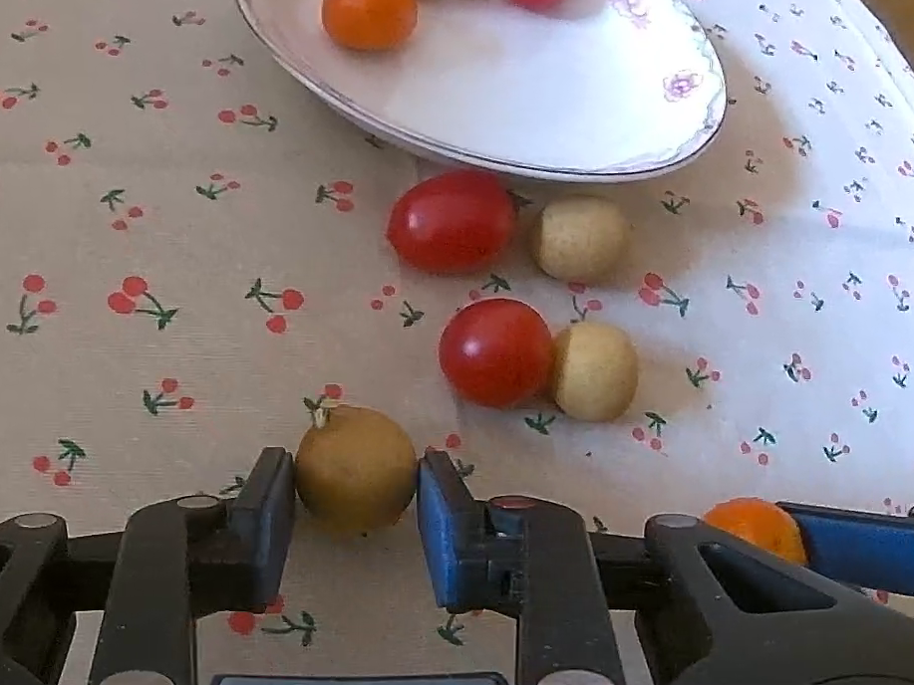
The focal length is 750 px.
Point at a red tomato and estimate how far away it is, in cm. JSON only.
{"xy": [454, 220], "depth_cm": 20.5}
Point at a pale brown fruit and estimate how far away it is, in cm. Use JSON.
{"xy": [354, 458], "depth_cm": 14.7}
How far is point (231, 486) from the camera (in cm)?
17.6
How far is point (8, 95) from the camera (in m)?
0.23
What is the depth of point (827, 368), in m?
0.23
